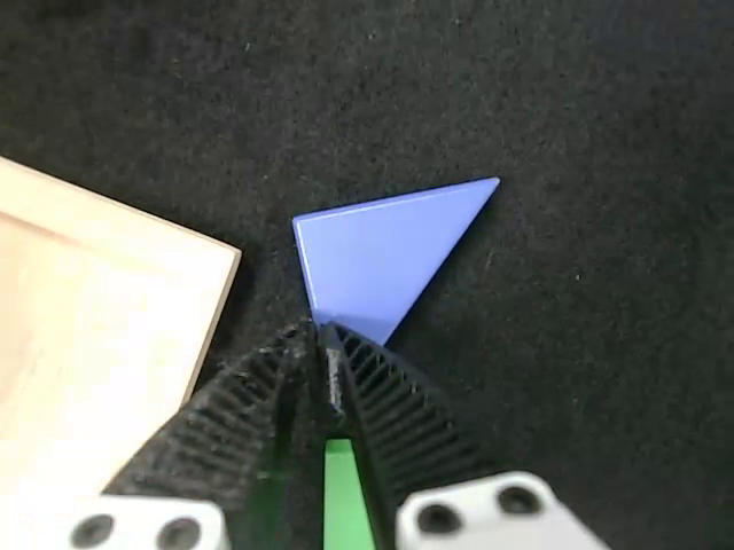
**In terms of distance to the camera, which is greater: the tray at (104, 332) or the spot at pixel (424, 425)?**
The tray at (104, 332) is more distant.

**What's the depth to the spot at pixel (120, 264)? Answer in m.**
Roughly 0.124 m from the viewpoint.

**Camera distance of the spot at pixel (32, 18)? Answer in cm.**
That's 11.9 cm.

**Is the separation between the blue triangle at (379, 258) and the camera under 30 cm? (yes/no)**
yes

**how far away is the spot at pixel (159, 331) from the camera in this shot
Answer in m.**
Its depth is about 0.126 m.

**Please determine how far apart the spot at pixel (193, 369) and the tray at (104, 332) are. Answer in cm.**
Looks like 2.3 cm.

